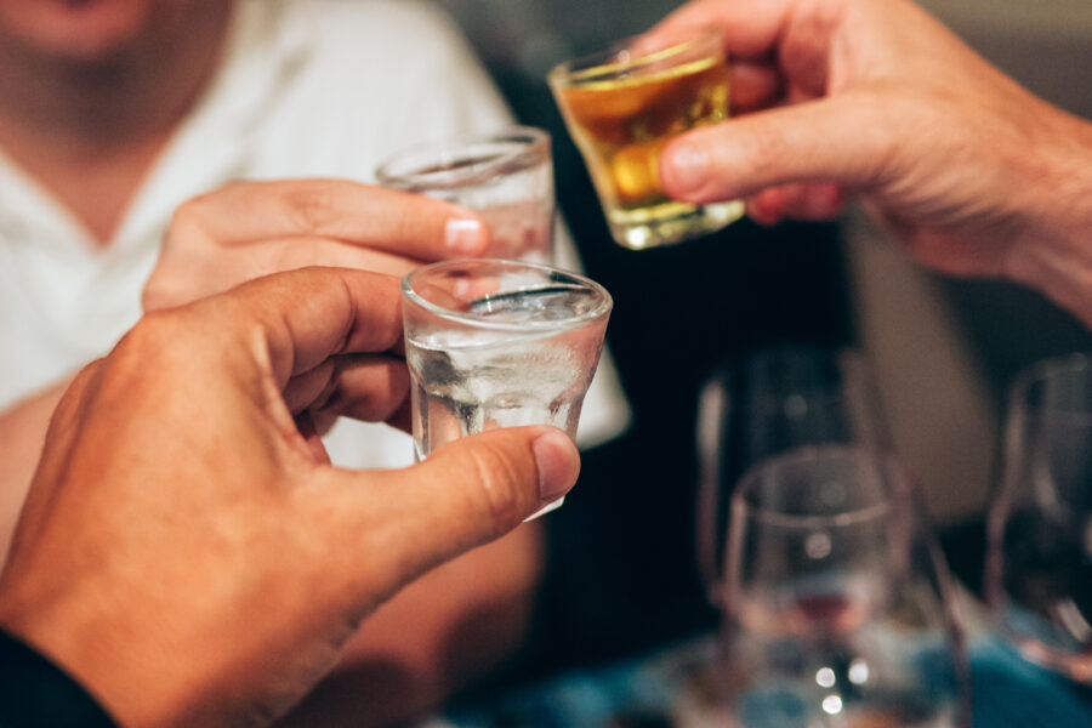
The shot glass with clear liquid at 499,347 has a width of 0.049 m.
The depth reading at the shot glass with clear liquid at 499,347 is 0.316 m.
